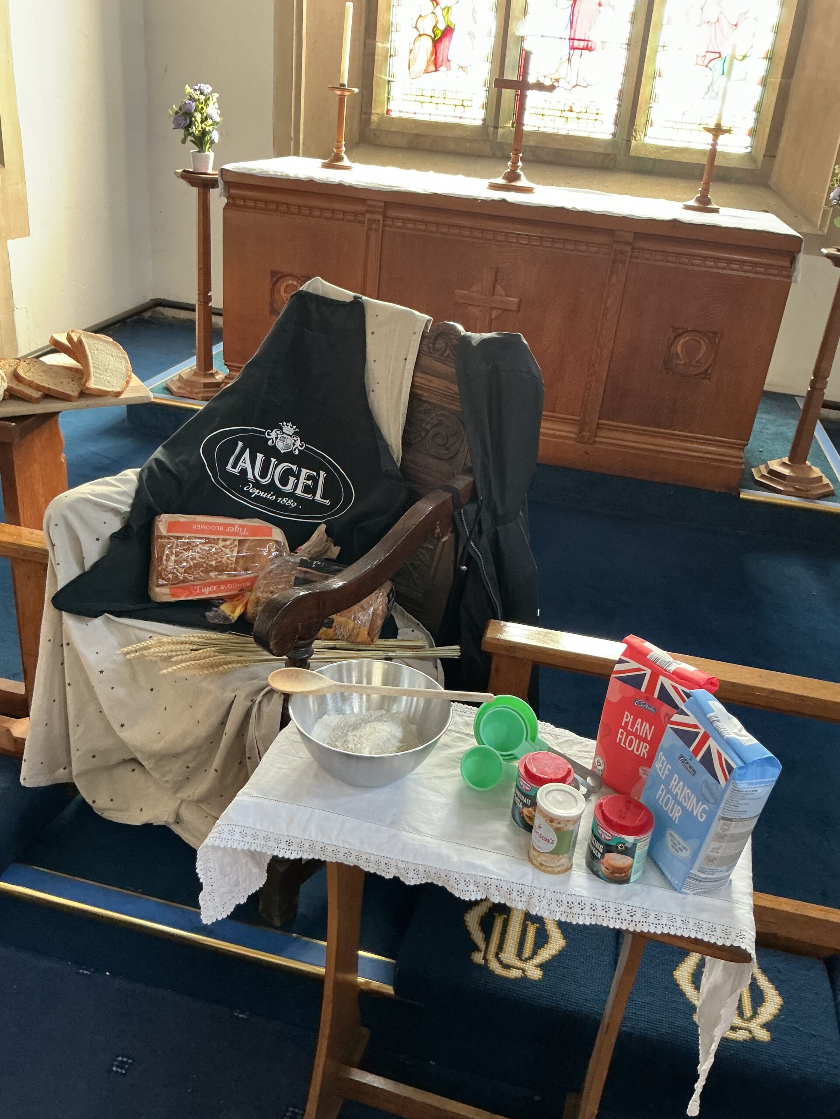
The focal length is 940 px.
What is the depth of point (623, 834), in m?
1.13
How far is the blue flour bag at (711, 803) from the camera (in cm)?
115.3
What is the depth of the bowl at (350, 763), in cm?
130.0
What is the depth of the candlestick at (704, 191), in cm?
370.1
